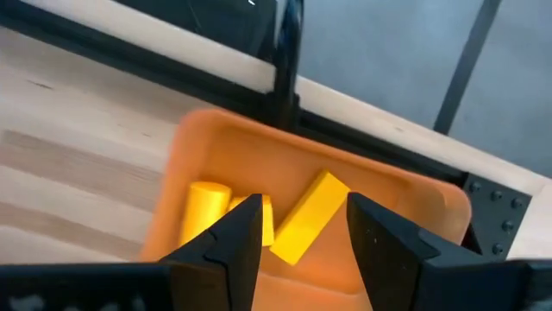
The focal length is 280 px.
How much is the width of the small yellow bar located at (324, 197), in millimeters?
It measures about 28 mm.
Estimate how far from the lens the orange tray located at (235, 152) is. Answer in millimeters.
I'd say 224 mm.
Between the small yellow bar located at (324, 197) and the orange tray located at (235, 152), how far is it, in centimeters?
Around 8.0 cm.
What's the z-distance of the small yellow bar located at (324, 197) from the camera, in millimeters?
It's about 222 mm away.
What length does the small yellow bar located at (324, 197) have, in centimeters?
around 7.8 cm
